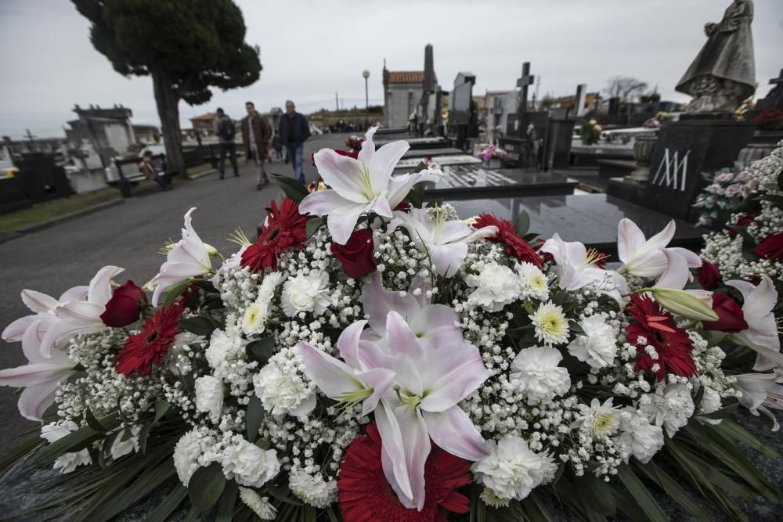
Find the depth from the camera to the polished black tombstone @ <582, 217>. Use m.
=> approx. 1.63m
